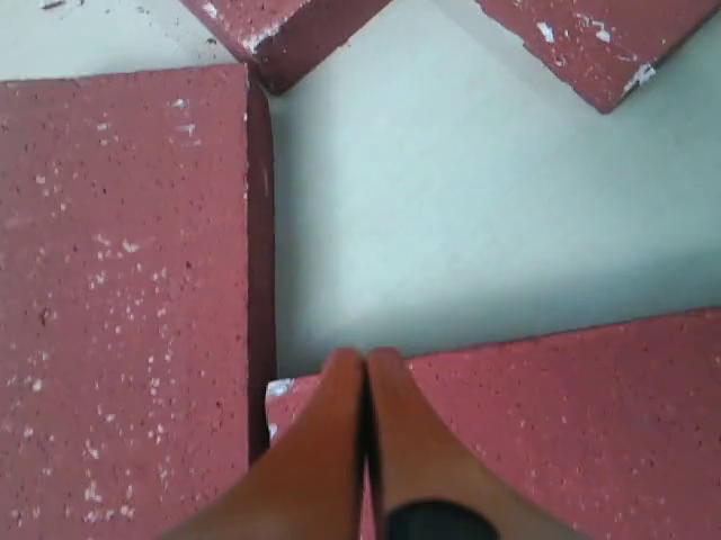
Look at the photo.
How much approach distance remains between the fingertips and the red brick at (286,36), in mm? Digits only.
169

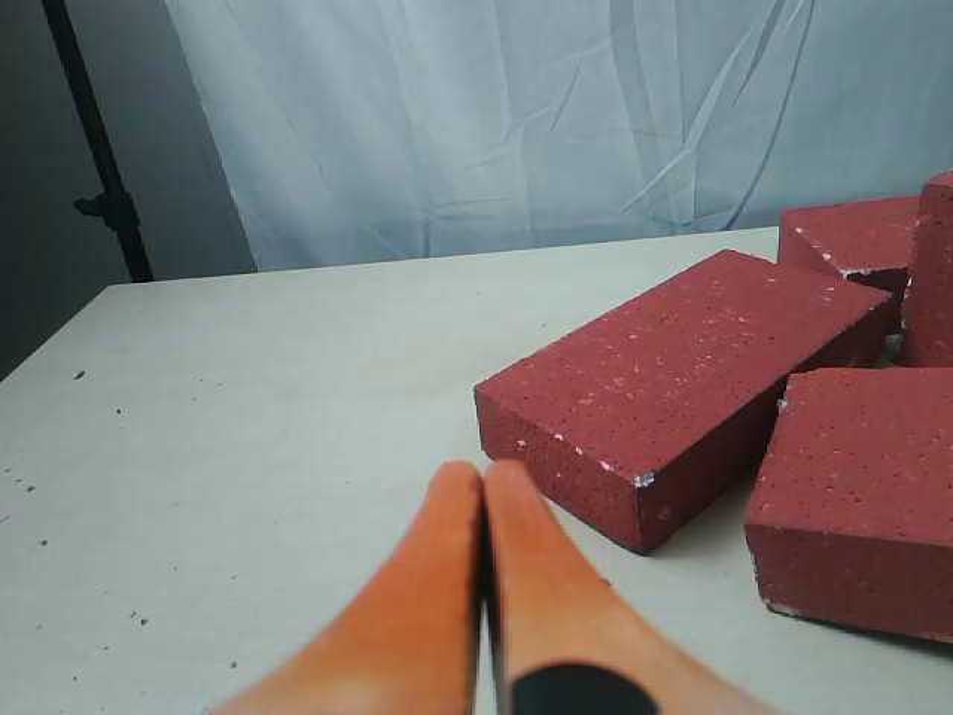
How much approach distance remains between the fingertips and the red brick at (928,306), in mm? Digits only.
289

